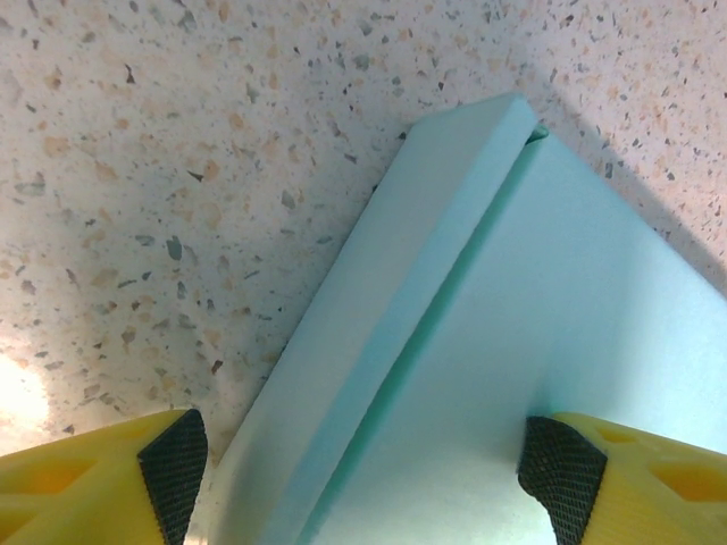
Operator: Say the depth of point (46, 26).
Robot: 3.0 inches
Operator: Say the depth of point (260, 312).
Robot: 4.1 inches
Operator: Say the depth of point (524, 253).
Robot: 3.2 inches
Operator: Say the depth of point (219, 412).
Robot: 4.2 inches
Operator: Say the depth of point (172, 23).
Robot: 3.3 inches
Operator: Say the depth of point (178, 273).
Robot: 3.8 inches
